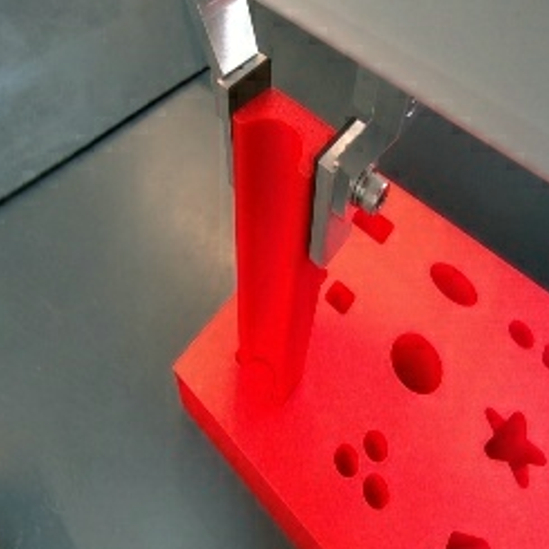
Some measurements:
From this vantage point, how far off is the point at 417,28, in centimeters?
I'd estimate 7.1 cm.
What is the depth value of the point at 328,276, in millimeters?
Around 266 mm.
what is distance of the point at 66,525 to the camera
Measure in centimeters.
I'd estimate 21.7 cm.
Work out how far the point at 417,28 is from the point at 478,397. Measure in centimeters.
approx 21.5 cm
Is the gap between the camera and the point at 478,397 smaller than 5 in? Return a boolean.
False
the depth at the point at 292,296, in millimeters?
About 154 mm from the camera.
